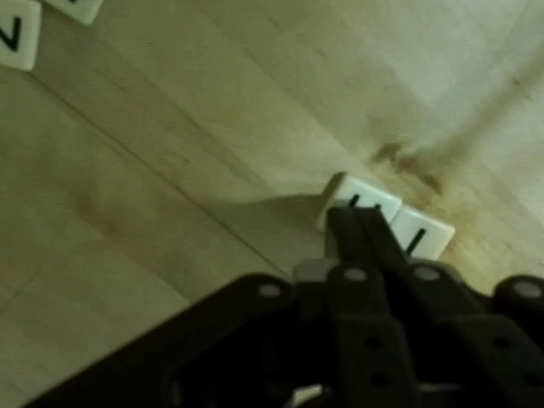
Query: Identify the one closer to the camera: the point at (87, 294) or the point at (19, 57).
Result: the point at (19, 57)
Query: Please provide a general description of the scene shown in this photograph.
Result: The photograph shows a pale wooden surface viewed from above, with a dark gripper extending in from the bottom edge. Two whitish tiles with black markings lie side by side at the tips of the gripper, and further tiles are partly visible in the upper left corner. A brownish stain marks the wood near the central pair.
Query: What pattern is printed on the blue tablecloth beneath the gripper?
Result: There is no blue tablecloth, as the surface beneath the gripper is bare, pale wood.
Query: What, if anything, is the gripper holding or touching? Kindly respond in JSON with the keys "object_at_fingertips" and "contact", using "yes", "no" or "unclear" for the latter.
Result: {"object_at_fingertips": "whitish tiles with black markings", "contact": "unclear"}
